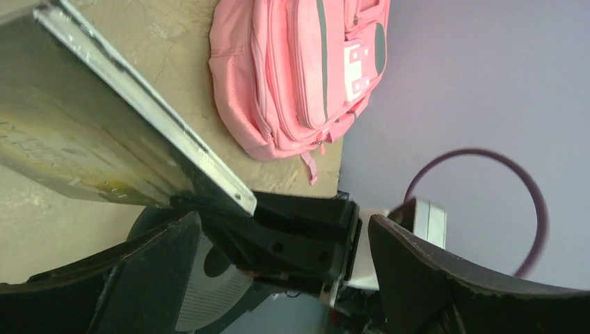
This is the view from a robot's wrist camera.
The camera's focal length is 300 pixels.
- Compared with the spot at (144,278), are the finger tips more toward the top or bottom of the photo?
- top
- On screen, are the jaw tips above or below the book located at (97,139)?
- below
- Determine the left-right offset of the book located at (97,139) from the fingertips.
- 10.5 centimetres left
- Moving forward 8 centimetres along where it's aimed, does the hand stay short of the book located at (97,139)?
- no
